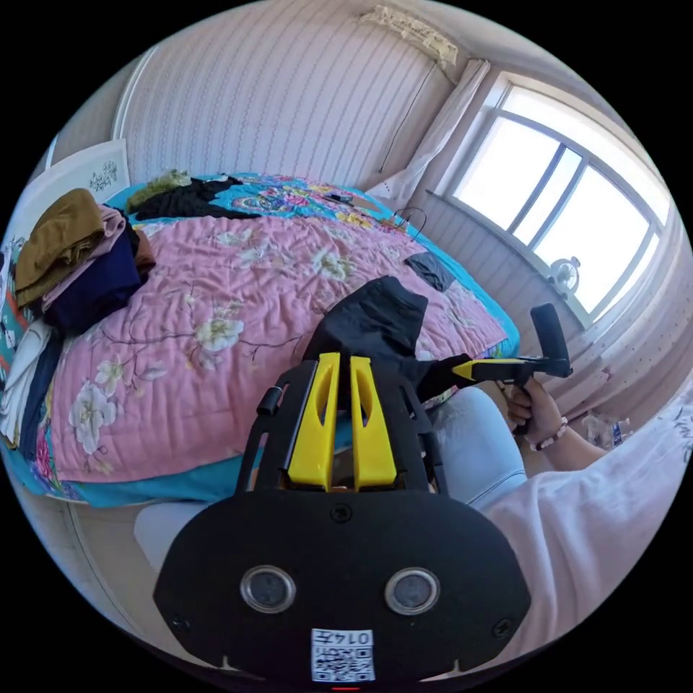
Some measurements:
- closer to viewer the surface at 413,277 vs the surface at 323,274: The surface at 323,274.
- closer to viewer the surface at 511,289 vs the surface at 201,432: The surface at 201,432.
- closer to viewer the surface at 299,196 vs the surface at 214,291: The surface at 214,291.
- Euclidean the surface at 214,291–the surface at 413,277: 26 in.
- range to the surface at 182,401: 9 in.
- distance between the surface at 323,274 and the surface at 182,401: 18 in.
- estimated 3D distance, the surface at 299,196 to the surface at 201,432: 50 in.
